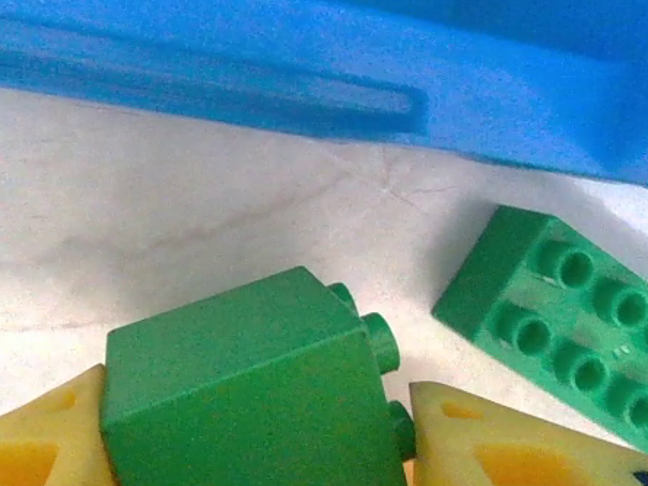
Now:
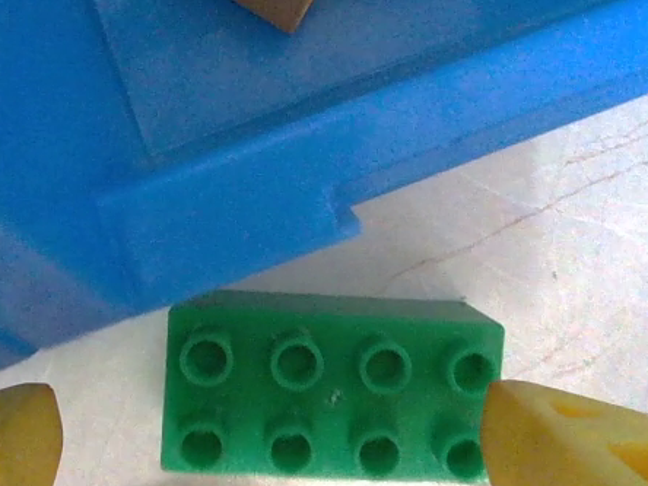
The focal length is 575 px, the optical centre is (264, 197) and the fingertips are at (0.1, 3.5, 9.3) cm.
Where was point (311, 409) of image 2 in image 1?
[600, 350]
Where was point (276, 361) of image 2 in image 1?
[620, 299]
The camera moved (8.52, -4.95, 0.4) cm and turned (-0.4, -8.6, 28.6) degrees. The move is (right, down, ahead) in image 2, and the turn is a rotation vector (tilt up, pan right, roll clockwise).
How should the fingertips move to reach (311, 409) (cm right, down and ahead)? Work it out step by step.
Match in image 1: (600, 350)
Lens distortion: small
Corrected for the turn = (600, 350) rotated by (0.4, 8.6, -28.6) degrees = (762, 141)
Shift in x = 762 - 311 = 451 px
Pixels from centre = 762 - 264 = 498 px
Depth = (focal length · move right - pixels from centre · move ahead) / shift = (575 · 8.52 - 498 · 0.4) / 451 = (4899 - 199.2) / 451 = 4699.8 / 451 = 10.4 cm
Right of the camera = (x - centre x) · depth / focal length = (311 - 264) · 10.4 / 575 = 0.9 cm
Down from the camera = (y - centre y) · depth / focal length = (409 - 197) · 10.4 / 575 = 3.8 cm
From the fingertips = (right, down, depth) - fingertips = (0.9, 3.8, 10.4) - (0.1, 3.5, 9.3) = (0.8, 0.3, 1.1) cm
Is that point where the fingertips would close? maybe
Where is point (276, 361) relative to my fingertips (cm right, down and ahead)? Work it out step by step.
Match in image 1: (620, 299)
Lens distortion: small
Corrected for the turn = (620, 299) rotated by (0.4, 8.6, -28.6) degrees = (755, 80)
Shift in x = 755 - 276 = 479 px
Pixels from centre = 755 - 264 = 491 px
Depth = (focal length · move right - pixels from centre · move ahead) / shift = (575 · 8.52 - 491 · 0.4) / 479 = (4899 - 196.4) / 479 = 4702.6 / 479 = 9.8 cm
Right of the camera = (x - centre x) · depth / focal length = (276 - 264) · 9.8 / 575 = 0.2 cm
Down from the camera = (y - centre y) · depth / focal length = (361 - 197) · 9.8 / 575 = 2.8 cm
From the fingertips = (right, down, depth) - fingertips = (0.2, 2.8, 9.8) - (0.1, 3.5, 9.3) = (0.1, -0.7, 0.5) cm
Is that point where the fingertips would close? maybe
